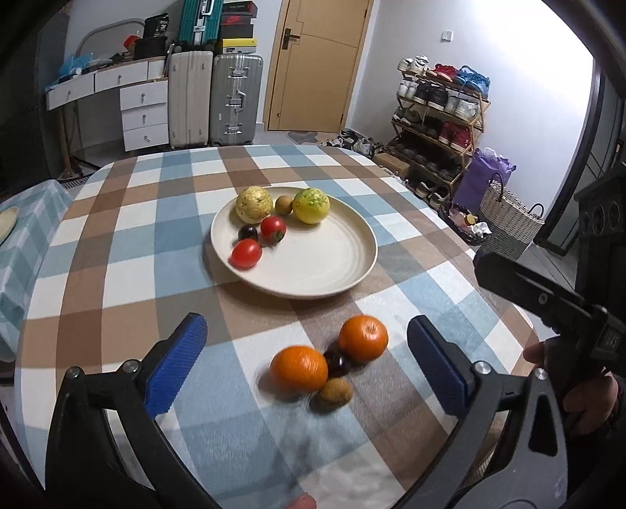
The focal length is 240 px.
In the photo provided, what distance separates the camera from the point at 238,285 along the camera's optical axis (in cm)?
27.7

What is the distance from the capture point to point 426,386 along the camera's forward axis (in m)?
0.212

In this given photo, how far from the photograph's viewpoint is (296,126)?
110.54 inches

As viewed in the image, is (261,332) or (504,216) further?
(504,216)

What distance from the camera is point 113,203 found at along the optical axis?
344 millimetres

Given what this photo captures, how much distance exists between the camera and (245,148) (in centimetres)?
61.2

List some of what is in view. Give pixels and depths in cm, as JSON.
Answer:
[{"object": "cloth", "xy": [117, 274], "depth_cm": 24.2}, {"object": "oranges", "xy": [299, 368], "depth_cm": 17.3}, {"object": "tomatoes", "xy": [245, 252], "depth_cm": 27.5}, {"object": "plate", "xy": [333, 266], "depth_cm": 32.5}]

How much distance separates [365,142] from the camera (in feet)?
7.753

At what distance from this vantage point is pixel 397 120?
72.94 inches

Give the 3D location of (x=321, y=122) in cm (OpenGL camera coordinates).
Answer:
(18.7, 161.6, -288.8)

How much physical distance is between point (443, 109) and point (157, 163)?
6.159 ft

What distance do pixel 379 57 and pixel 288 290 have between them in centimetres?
320.7

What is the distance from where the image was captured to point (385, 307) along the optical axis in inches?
11.42

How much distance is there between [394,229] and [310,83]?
9.166 feet

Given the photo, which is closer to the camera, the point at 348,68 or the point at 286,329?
the point at 286,329

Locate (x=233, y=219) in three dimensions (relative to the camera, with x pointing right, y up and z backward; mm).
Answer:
(-110, 39, -352)

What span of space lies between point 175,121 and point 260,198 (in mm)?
2038

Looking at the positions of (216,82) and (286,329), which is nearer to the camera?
(286,329)
